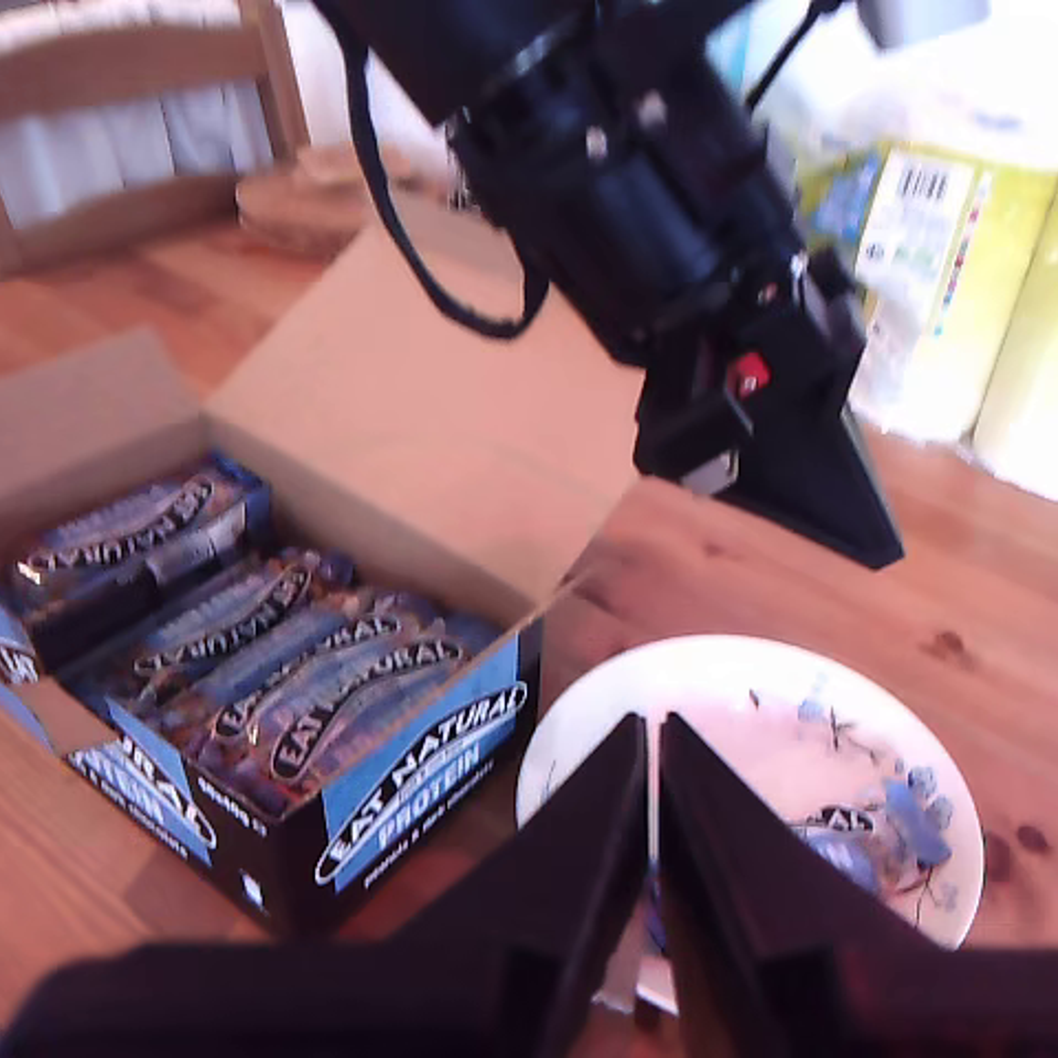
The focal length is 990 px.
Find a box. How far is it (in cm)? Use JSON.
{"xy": [461, 461], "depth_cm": 47.4}
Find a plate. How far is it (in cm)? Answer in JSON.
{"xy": [805, 728], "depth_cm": 48.3}
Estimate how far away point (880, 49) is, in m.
0.20
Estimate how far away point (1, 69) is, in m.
0.76
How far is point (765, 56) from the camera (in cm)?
77.2
